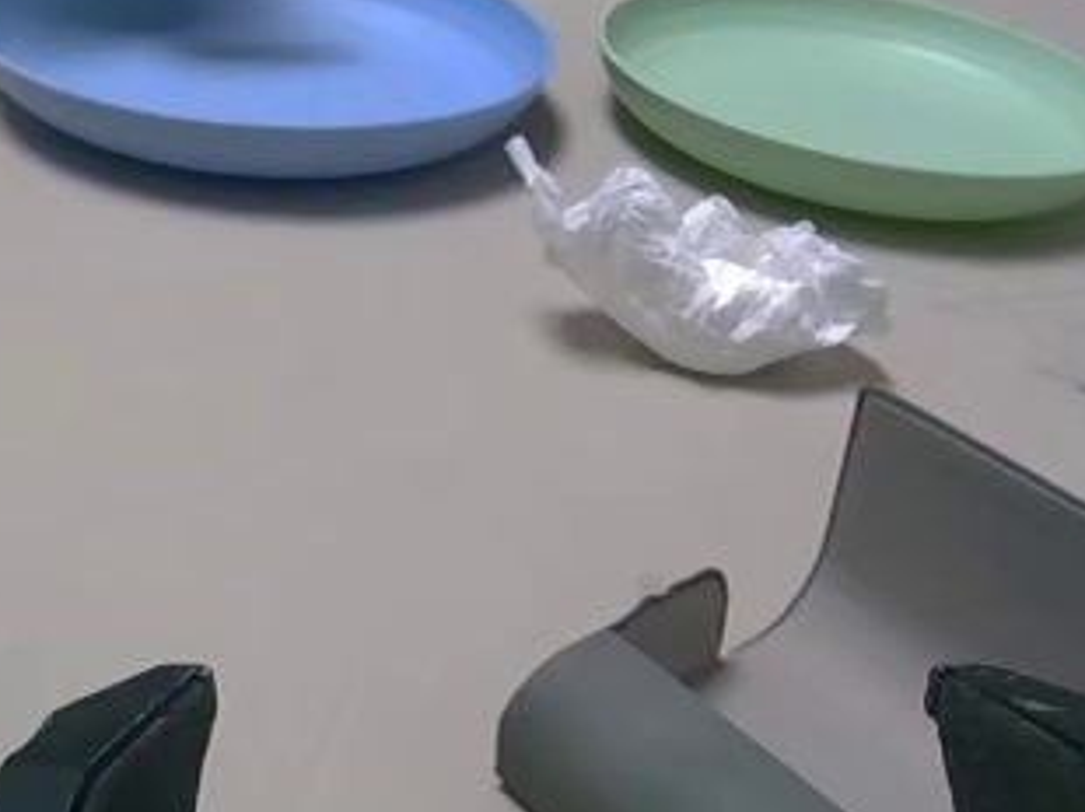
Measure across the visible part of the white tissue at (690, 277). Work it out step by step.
Real size ≈ 8.4 cm
Edges: (540, 228), (860, 333)
Size in the image = √((860 - 540)² + (333 - 228)²) = 337 px
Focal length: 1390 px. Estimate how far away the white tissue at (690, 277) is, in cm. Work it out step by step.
Depth = focal length · real size / size in the image = 1390 · 8.4 / 337 = 34.6 cm
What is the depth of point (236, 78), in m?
0.466
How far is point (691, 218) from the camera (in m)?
0.363
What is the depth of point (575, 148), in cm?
45.7
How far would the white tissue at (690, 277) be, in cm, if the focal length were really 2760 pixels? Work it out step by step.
Depth = focal length · real size / size in the image = 2760 · 8.4 / 337 = 68.8 cm
